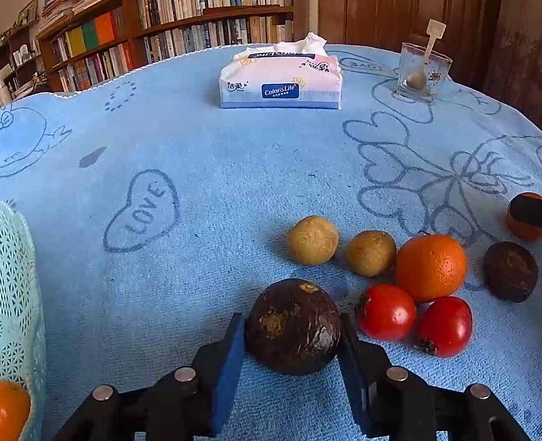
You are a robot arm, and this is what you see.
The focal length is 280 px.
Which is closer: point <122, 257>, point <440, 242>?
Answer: point <440, 242>
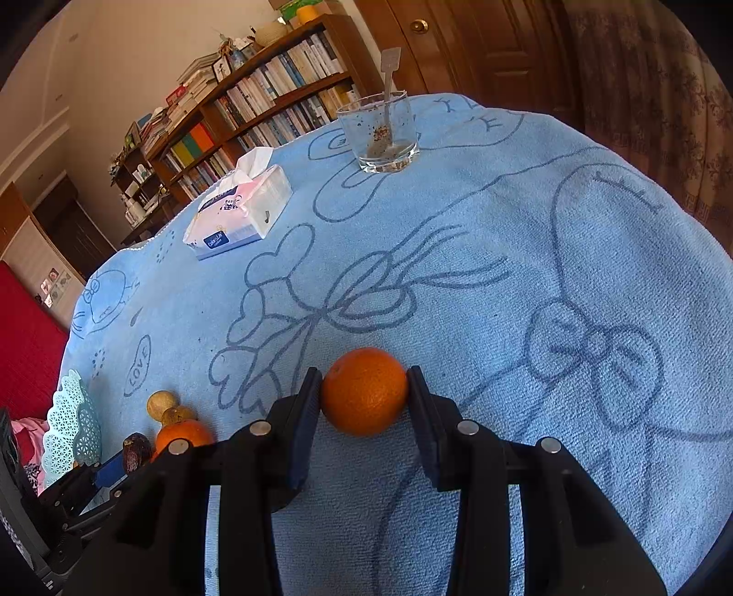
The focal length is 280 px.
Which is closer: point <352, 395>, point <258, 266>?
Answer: point <352, 395>
